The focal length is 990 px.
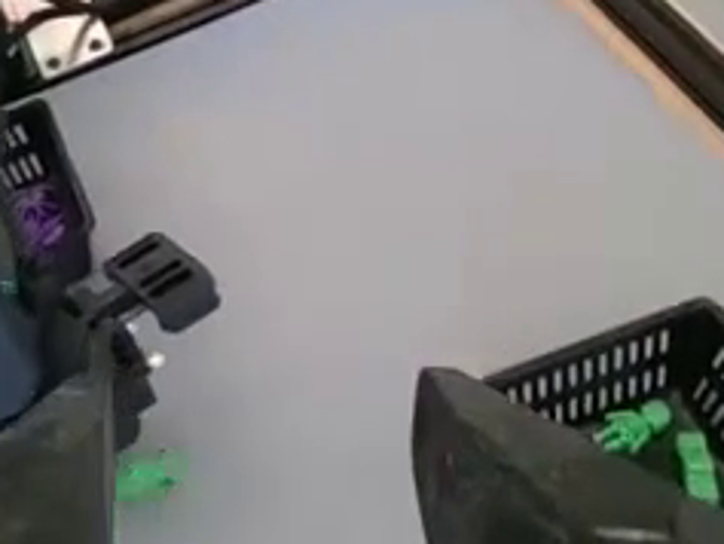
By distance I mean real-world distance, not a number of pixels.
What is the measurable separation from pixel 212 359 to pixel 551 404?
0.166 meters

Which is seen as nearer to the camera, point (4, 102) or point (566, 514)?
point (566, 514)

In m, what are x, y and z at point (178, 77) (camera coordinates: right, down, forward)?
(-0.118, -0.125, 0.632)

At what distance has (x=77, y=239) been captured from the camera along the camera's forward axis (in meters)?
0.534

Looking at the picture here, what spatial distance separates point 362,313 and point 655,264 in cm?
14.3

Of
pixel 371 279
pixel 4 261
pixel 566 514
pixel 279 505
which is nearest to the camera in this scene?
pixel 566 514

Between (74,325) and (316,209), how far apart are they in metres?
0.210

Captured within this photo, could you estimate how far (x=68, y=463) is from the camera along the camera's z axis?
0.264ft

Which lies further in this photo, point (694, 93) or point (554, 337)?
point (694, 93)

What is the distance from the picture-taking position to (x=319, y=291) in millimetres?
530

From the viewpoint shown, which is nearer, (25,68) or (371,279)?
(371,279)

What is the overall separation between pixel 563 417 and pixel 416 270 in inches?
4.38

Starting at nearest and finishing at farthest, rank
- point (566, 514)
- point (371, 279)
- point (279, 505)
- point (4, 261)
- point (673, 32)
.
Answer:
1. point (566, 514)
2. point (4, 261)
3. point (279, 505)
4. point (371, 279)
5. point (673, 32)

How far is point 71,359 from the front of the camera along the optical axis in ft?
1.196

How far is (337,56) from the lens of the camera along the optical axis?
0.628 meters

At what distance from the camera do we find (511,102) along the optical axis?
593 millimetres

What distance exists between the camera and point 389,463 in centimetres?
47.2

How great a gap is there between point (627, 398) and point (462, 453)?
1.288 feet

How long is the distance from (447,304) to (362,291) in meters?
0.043

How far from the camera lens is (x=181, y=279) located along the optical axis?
1.416 feet

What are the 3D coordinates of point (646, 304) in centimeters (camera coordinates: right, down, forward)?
(13.1, 1.5, 51.0)

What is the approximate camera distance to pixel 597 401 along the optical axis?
46.5cm

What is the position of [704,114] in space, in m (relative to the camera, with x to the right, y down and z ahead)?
(0.177, -0.084, 0.575)
